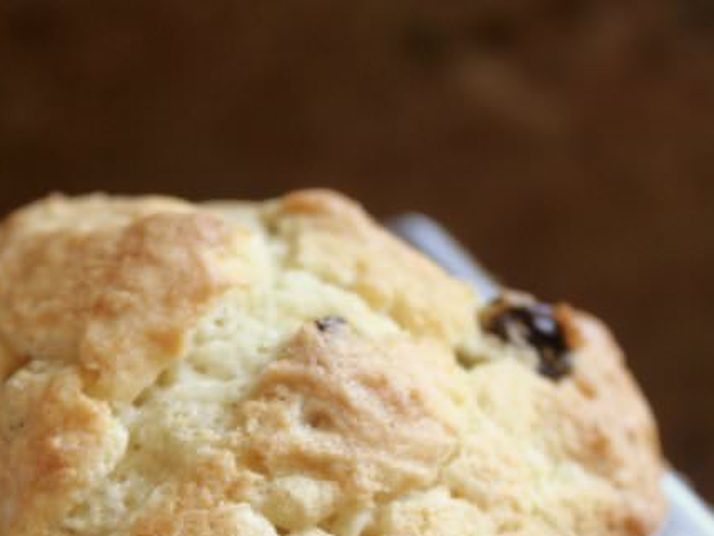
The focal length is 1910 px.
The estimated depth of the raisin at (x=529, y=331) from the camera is 21cm.
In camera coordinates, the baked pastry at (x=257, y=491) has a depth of 18cm.
